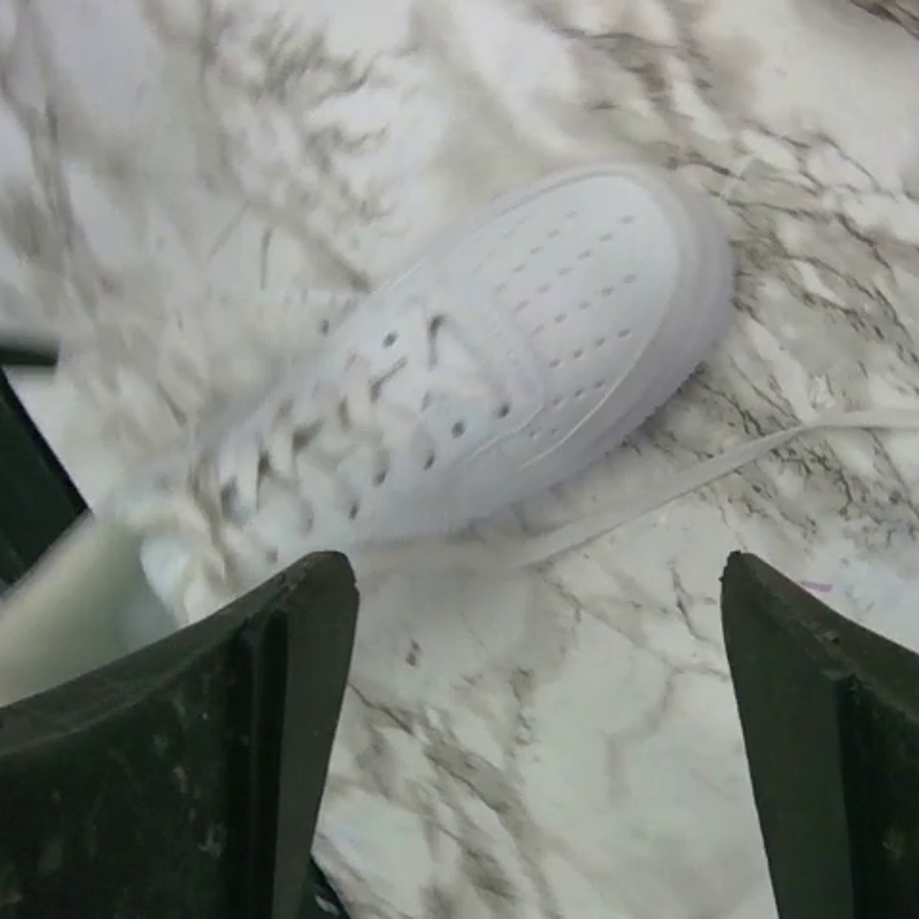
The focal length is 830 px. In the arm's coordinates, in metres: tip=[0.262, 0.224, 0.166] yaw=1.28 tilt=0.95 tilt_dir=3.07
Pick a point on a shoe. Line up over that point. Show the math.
Shoe: pixel (496, 372)
Going straight down, the gripper lands at: (680, 533)
Error right in the image ≈ -0.041 m
Error up in the image ≈ 0.049 m
Image right, in the arm's axes = (cos(yaw), sin(yaw)) = (cos(1.28), sin(1.28)) = (0.287, 0.958)
Image up, in the arm's axes = (-sin(yaw), cos(yaw)) = (-0.958, 0.287)
Move = error right · image right + error up · image up = -0.041 · (0.287, 0.958) + 0.049 · (-0.958, 0.287) = (-0.059, -0.025) m
Goal = tip + move = (0.262, 0.224) + (-0.059, -0.025) = (0.203, 0.199) m
Distance to move = √((-0.059)² + (-0.025)²) = 0.064 m
Lined up before the move (within 0.02 m)? 0.064 ≥ 0.02, so no
